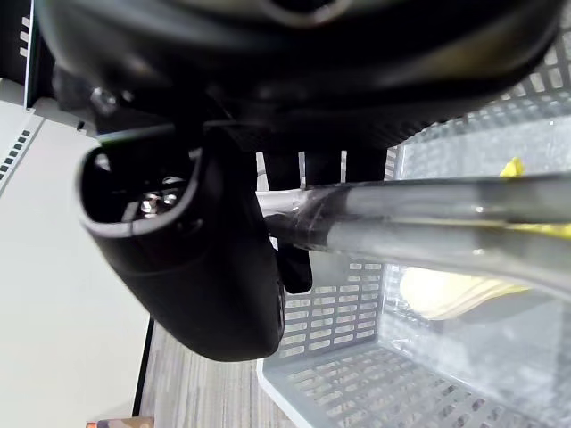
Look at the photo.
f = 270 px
What's the straight distance from point (465, 388) over to point (203, 312)?
A: 42.7 in
B: 22.4 in
C: 11.7 in
Answer: C
Answer this for the image: point (396, 195) closer to the camera than point (465, 388)?
A: No
B: Yes
Answer: B
Okay, the bar near (402, 223) versus point (535, 158): which one's closer to the camera?
A: the bar near (402, 223)
B: point (535, 158)
Answer: A
